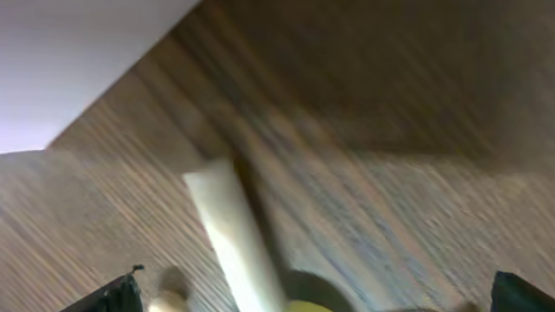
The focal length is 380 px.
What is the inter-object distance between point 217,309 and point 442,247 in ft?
0.269

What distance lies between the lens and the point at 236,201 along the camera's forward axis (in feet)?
0.405

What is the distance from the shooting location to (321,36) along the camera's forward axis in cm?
12.5

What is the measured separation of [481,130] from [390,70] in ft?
0.120

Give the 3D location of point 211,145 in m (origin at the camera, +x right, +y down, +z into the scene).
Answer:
(-0.022, -0.003, 0.133)

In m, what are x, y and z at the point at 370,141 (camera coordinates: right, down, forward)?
(0.031, -0.005, 0.127)

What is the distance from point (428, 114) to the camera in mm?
124

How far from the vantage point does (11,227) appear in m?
0.143

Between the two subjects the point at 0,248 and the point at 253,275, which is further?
the point at 0,248

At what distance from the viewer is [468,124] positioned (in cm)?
12.3

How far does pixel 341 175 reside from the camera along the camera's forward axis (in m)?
0.129

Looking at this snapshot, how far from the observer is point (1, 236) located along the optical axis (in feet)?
0.471

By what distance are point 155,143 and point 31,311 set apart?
0.257 ft

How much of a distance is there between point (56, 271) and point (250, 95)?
95 millimetres

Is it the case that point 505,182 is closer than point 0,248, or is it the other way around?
point 505,182

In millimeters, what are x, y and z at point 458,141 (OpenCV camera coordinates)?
(61, -5, 124)

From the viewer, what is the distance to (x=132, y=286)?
0.283 feet

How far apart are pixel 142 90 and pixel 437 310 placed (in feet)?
0.418

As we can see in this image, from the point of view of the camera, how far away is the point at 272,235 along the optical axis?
5.26 inches

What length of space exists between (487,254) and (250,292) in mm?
82

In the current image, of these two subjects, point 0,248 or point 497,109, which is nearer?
point 497,109
